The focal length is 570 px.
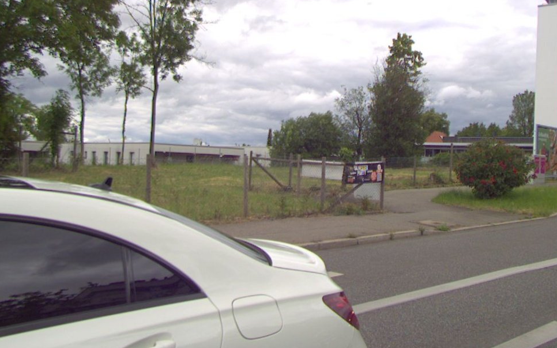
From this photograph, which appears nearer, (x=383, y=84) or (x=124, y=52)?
(x=124, y=52)

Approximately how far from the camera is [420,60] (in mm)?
65023

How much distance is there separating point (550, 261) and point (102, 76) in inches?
1325

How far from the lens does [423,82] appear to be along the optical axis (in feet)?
214

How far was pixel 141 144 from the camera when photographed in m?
60.2

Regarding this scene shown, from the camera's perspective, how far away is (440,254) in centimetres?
902

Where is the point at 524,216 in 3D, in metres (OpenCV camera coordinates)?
(6.25, 1.03, 14.70)

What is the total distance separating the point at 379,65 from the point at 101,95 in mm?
32398

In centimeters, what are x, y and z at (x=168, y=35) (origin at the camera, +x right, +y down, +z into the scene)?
(-607, -736, 3127)

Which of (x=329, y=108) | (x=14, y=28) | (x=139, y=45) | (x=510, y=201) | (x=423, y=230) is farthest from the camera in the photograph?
(x=329, y=108)

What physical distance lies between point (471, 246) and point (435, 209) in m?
6.23

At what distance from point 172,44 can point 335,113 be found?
110 ft

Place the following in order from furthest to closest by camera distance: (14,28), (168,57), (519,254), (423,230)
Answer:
(168,57)
(14,28)
(423,230)
(519,254)

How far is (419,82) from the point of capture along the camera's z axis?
6566 centimetres

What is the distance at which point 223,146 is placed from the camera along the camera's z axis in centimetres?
6589

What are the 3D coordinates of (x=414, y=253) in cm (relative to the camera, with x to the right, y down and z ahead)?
(215, 120, 910)

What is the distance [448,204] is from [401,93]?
41993mm

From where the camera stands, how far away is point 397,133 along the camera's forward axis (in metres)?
59.5

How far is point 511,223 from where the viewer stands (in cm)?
1355

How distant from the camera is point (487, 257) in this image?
8.86 metres

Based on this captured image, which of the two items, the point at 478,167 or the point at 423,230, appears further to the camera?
the point at 478,167

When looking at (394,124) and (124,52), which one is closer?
(124,52)

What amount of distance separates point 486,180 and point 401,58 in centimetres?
4612
